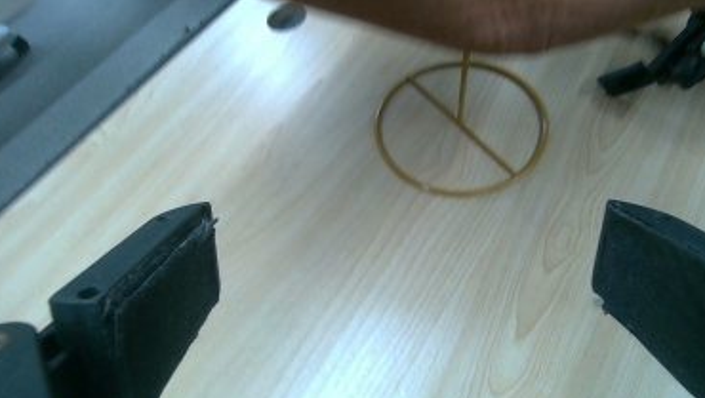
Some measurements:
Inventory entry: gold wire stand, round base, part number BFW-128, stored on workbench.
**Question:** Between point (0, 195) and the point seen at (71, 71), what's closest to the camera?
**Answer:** point (0, 195)

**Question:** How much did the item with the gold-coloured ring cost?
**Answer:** I can't tell its price from the photo.

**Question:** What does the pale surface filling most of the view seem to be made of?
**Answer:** It seems to be made of wood or a wood-look laminate.

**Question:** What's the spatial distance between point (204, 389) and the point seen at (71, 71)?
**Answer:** approximately 157.7 centimeters

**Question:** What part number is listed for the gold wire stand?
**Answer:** BFW-128

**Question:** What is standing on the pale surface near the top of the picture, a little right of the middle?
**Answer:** It is a gold-coloured round wire base with a bar across it and an upright rod.

